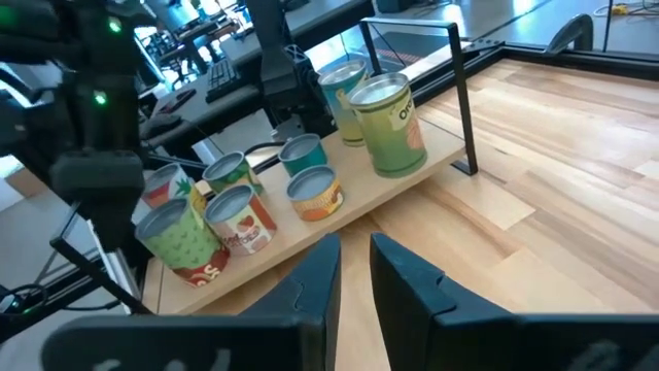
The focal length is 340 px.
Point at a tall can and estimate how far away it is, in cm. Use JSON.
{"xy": [340, 78], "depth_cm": 44.5}
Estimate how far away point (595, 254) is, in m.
0.280
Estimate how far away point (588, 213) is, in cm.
31.2
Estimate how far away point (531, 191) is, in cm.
35.7
